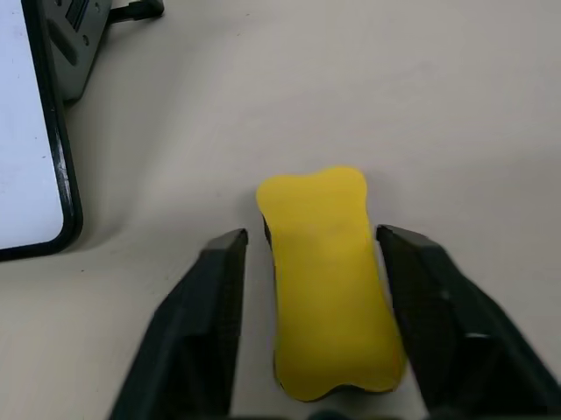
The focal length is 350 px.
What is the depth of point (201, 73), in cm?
16.9
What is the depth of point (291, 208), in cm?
11.2
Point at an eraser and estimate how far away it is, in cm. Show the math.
Position in the image: (330, 280)
Edge pixels: (316, 172), (343, 386)
Apparent size = √((343 - 316)² + (386 - 172)²) = 216 px
Actual size ≈ 6.6 cm
Distance = focal length × actual size / apparent size = 350 × 6.6 / 216 = 10.7 cm
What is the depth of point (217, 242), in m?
0.088
